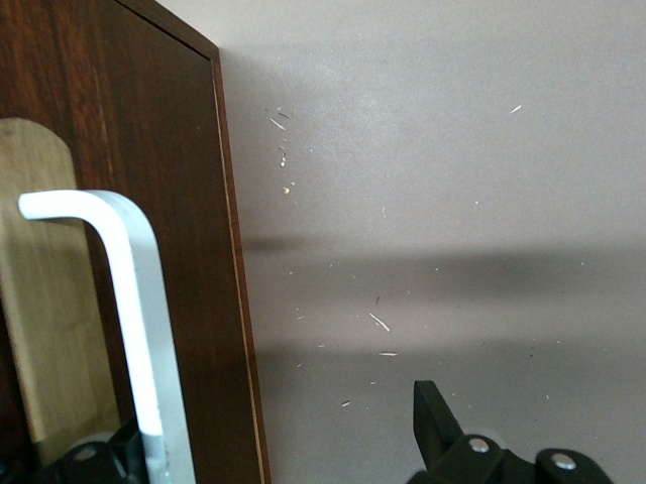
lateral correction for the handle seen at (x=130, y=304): Left.
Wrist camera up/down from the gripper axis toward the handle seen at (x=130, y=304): Up.
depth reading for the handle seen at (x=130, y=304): 10.8 cm.
